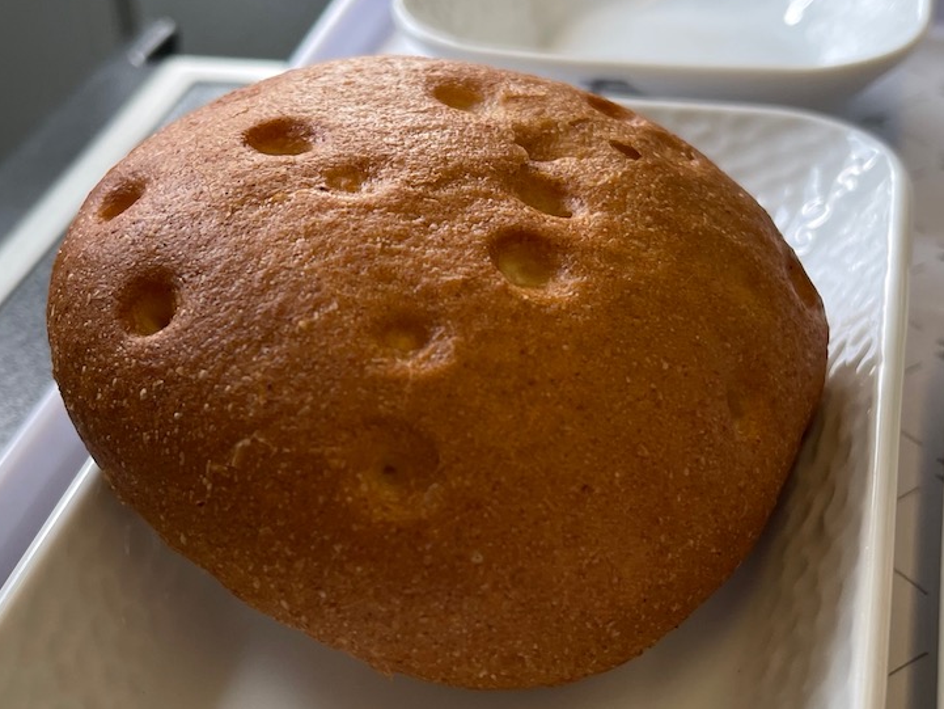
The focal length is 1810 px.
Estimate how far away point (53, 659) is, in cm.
20.5
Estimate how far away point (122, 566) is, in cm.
21.5
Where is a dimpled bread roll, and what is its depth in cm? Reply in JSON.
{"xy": [437, 364], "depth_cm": 19.6}
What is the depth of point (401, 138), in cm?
21.7
